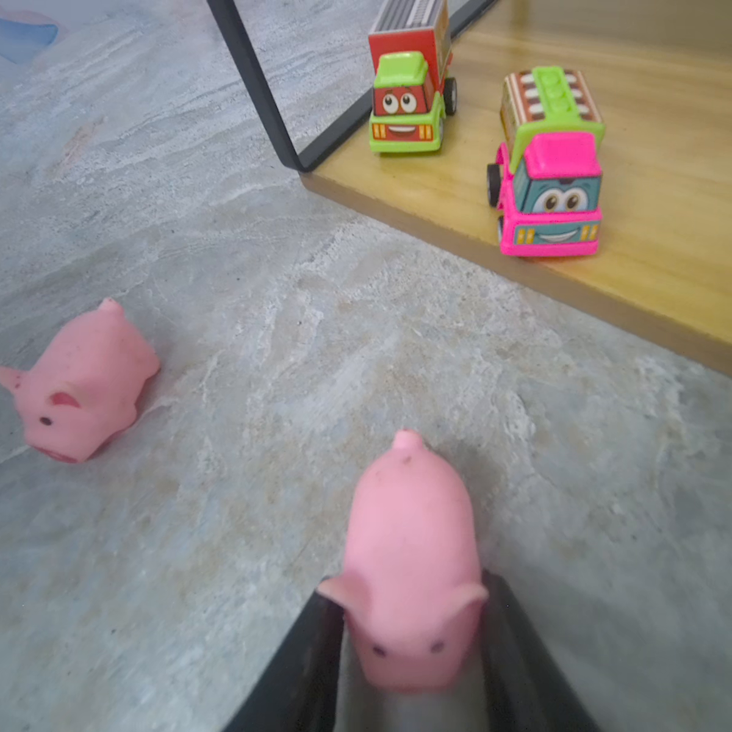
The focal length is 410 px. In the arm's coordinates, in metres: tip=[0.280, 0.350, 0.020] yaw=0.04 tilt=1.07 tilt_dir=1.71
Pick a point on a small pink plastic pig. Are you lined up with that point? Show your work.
Small pink plastic pig: pixel (77, 392)
Spot straight below the gripper: (405, 599)
Offset right in the image: about -0.097 m
Offset up in the image: about 0.053 m
Image right, in the arm's axes = (cos(yaw), sin(yaw)) = (cos(0.04), sin(0.04)) = (0.999, 0.040)
Image up, in the arm's axes = (-sin(yaw), cos(yaw)) = (-0.040, 0.999)
Move = offset right * image right + offset up * image up = -0.097 * (0.999, 0.040) + 0.053 * (-0.040, 0.999) = (-0.099, 0.049) m
Goal = tip + move = (0.280, 0.350) + (-0.099, 0.049) = (0.181, 0.399) m
Length of the move = sqrt((-0.099)^2 + 0.049^2) = 0.110 m
Lined up (within 0.02 m)? 0.110 >= 0.02, so no
